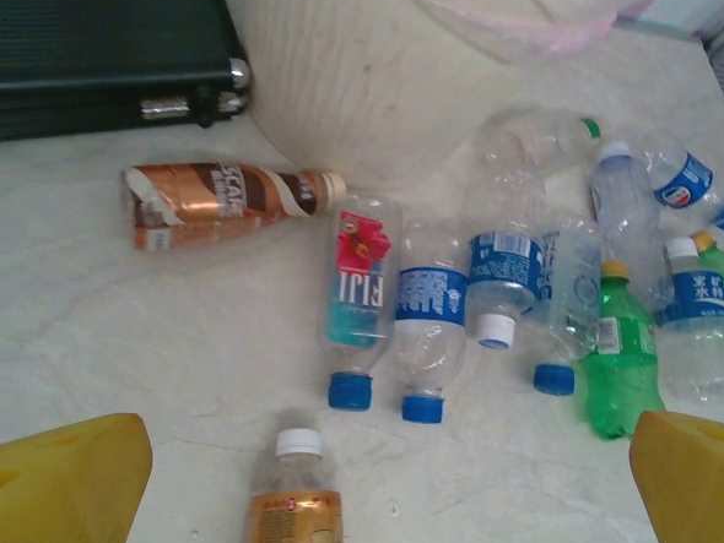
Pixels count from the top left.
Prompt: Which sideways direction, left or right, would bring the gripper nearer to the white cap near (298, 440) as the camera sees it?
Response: left

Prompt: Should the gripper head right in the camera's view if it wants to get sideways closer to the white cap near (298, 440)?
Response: no

